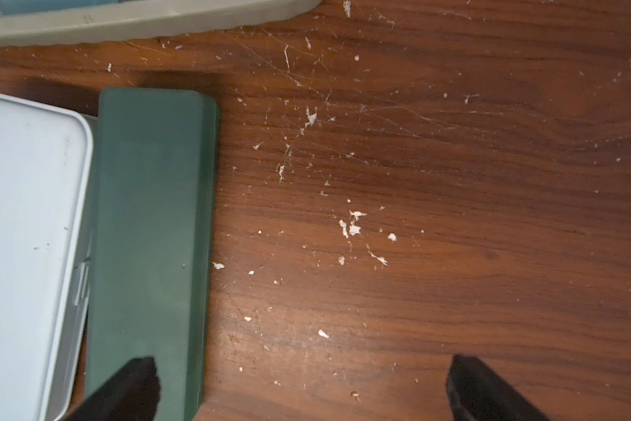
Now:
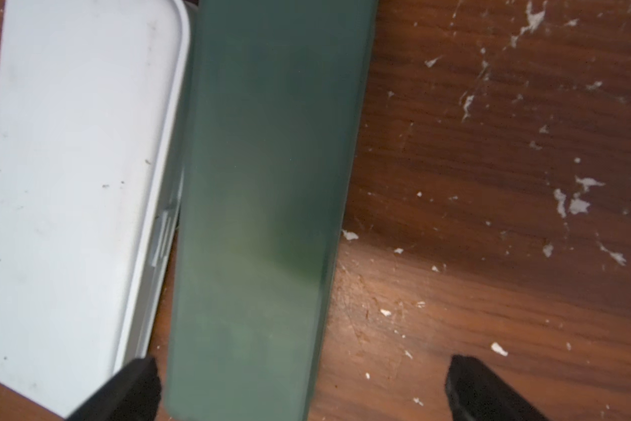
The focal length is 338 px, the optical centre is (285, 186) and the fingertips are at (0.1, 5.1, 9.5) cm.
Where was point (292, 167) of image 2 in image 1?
[165, 223]
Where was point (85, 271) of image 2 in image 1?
[21, 314]
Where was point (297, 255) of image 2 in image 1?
[175, 283]
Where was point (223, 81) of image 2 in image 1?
[116, 171]
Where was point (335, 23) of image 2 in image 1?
[182, 132]
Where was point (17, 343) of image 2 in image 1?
out of view
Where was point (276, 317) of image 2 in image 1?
[163, 330]
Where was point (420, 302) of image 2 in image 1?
[269, 307]
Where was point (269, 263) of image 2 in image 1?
[158, 291]
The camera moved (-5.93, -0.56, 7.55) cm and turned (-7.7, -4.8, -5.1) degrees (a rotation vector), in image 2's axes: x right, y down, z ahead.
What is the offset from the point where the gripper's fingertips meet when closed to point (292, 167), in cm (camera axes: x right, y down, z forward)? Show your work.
Match in image 1: (165, 223)
Lens distortion: small
With the camera's turn undone = (165, 223) rotated by (7.7, 4.8, 5.1) degrees = (196, 168)
Parallax in x = 196 - 292 = -96 px
Pixels from centre = 196 - 285 = -89 px
Depth = (focal length × move right - pixels from centre × move ahead) / parallax = (338 × (-5.93) - (-89) × 7.55) / (-96) = (-2004.34 - (-671.95)) / (-96) = -1332.39 / (-96) = 13.9 cm
Right of the camera = (x - centre x) × depth / focal length = (292 - 285) × 13.9 / 338 = 0.3 cm
Down from the camera = (y - centre y) × depth / focal length = (167 - 186) × 13.9 / 338 = -0.8 cm
Offset = (right, down, depth) - fingertips = (0.3, -0.8, 13.9) - (0.1, 5.1, 9.5) = (0.2, -5.9, 4.4) cm
If I closed now, would that point be between the fingertips? no
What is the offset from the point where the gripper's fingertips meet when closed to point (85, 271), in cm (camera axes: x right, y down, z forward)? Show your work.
Match in image 1: (21, 314)
Lens distortion: small, but non-square pixels can throw off triangulation
Depth by eye ≈ 15.7 cm
Right of the camera ≈ -9.4 cm
Down from the camera ≈ 3.7 cm
Offset = (right, down, depth) - fingertips = (-9.4, 3.7, 15.7) - (0.1, 5.1, 9.5) = (-9.5, -1.4, 6.2) cm
If I closed now, would that point be between the fingertips? no
